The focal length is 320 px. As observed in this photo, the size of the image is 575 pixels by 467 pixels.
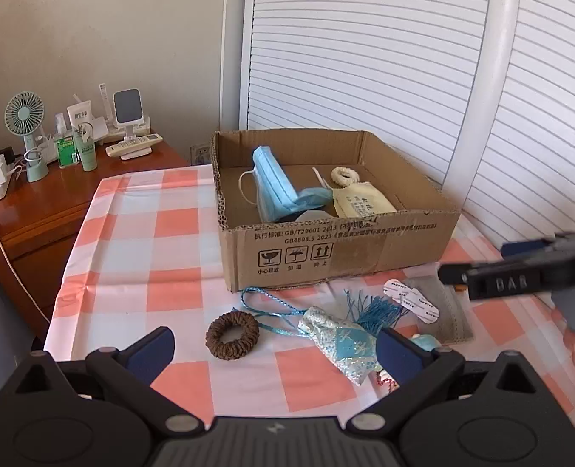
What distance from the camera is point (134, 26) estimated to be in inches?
27.14

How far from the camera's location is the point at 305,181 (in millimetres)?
470

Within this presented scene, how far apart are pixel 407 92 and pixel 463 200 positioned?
23.9cm

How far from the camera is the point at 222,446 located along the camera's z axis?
1.94 inches

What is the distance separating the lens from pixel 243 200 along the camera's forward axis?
409 mm

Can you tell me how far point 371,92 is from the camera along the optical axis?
24.59 inches

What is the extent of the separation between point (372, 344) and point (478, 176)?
0.393 meters

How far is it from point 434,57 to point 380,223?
419 mm

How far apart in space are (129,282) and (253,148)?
10.87 inches

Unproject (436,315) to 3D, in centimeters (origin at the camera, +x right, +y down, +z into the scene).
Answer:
(14.7, 7.9, 28.0)

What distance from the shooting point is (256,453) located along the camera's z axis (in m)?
0.048

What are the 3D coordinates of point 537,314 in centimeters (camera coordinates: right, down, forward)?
(31.8, 9.5, 29.8)

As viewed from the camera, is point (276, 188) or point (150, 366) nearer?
point (150, 366)

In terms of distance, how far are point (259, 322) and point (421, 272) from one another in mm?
198

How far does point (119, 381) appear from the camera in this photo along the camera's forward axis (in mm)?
69

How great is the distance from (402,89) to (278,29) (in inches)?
17.09

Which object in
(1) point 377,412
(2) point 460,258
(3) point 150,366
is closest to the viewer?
(1) point 377,412

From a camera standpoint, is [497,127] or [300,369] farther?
[497,127]

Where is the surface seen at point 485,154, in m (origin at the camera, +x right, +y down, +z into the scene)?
(0.329, -0.136, 0.441)

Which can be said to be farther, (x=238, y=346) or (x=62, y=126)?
(x=62, y=126)

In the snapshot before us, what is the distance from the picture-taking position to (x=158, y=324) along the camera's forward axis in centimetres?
26.2

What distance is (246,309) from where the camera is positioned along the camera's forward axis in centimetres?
28.7

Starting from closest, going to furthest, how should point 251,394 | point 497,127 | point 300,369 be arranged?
1. point 251,394
2. point 300,369
3. point 497,127
